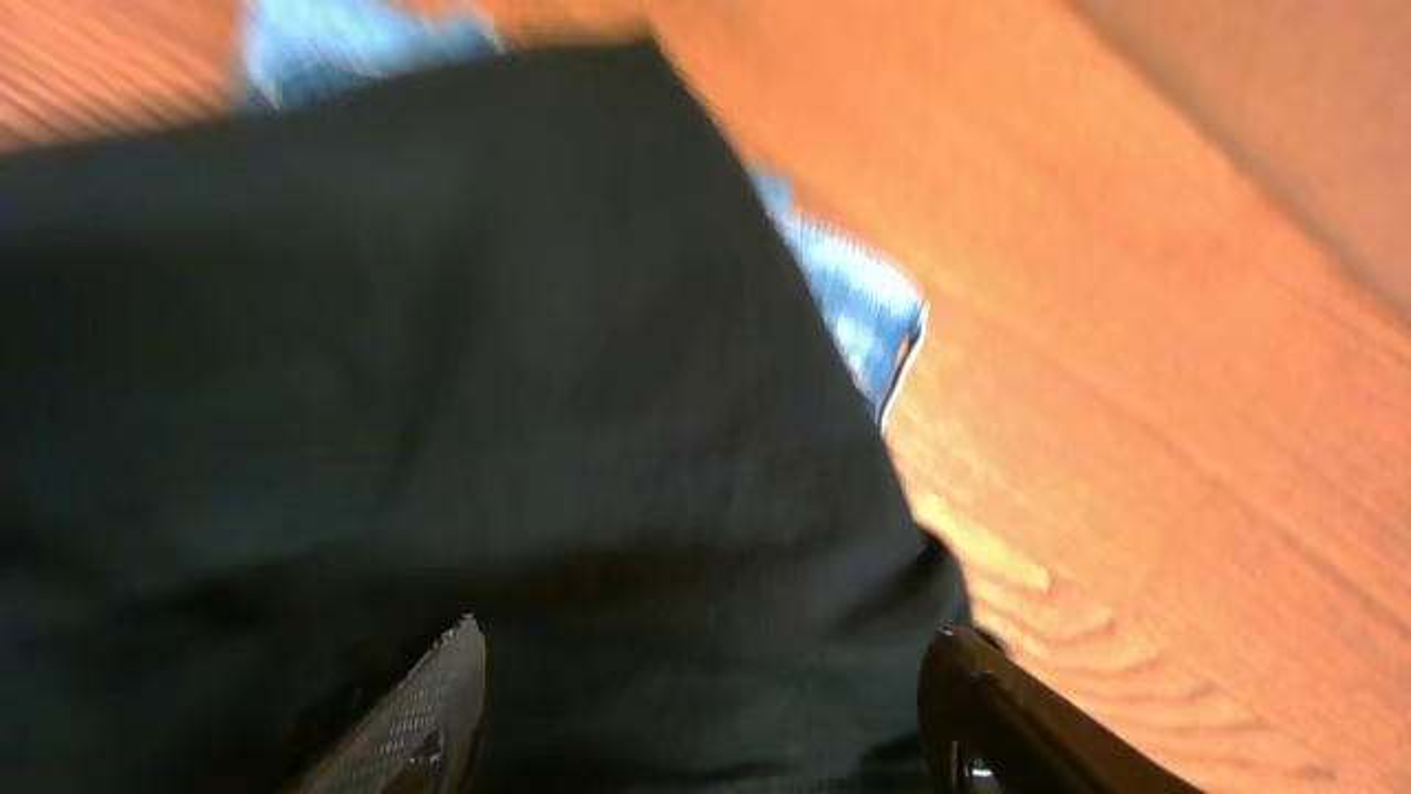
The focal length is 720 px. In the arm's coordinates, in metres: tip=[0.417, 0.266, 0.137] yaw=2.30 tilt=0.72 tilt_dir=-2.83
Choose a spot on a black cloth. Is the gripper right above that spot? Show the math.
Black cloth: pixel (424, 371)
Going straight down, the gripper lands at: (560, 587)
Offset right in the image: about -0.043 m
Offset up in the image: about 0.063 m
Image right, in the arm's axes = (cos(yaw), sin(yaw)) = (cos(2.30), sin(2.30)) = (-0.666, 0.746)
Image up, in the arm's axes = (-sin(yaw), cos(yaw)) = (-0.746, -0.666)
Move = offset right * image right + offset up * image up = -0.043 * (-0.666, 0.746) + 0.063 * (-0.746, -0.666) = (-0.018, -0.074) m
New position = tip + move = (0.417, 0.266) + (-0.018, -0.074) = (0.399, 0.192) m
Distance to move = sqrt((-0.018)^2 + (-0.074)^2) = 0.076 m
Lined up (within 0.02 m)? 0.076 >= 0.02, so no
